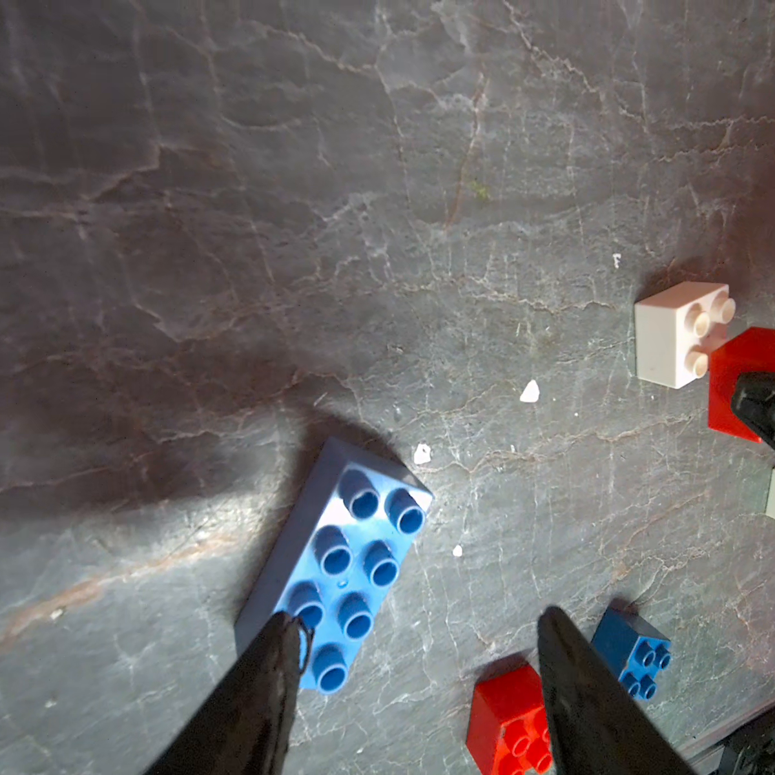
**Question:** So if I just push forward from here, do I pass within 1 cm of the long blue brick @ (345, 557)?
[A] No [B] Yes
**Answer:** A

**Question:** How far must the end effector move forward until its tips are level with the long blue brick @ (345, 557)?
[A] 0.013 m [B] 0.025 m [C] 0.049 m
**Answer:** B

